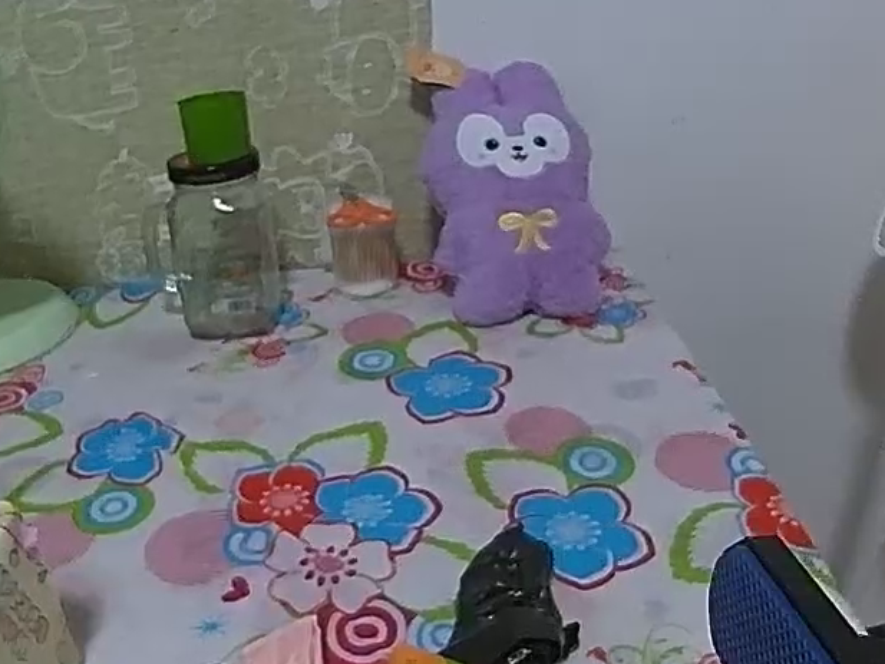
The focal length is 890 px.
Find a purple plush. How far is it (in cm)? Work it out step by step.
Position in the image: (504, 164)
Edge pixels: (437, 205), (589, 183)
Apparent size = sqrt((589 - 437)**2 + (205 - 183)**2) = 154 px
Physical size ~ 12.1 cm
Depth = focal length * physical size / apparent size = 890 * 12.1 / 154 = 69.9 cm
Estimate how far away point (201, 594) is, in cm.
41.7
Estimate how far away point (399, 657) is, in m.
0.30
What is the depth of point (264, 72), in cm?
74.4
